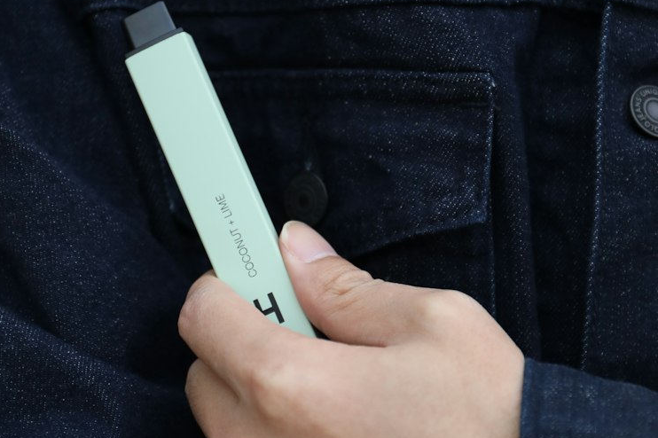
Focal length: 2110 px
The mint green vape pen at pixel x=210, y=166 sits 492 mm from the camera.
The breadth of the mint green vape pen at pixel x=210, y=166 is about 16 mm.
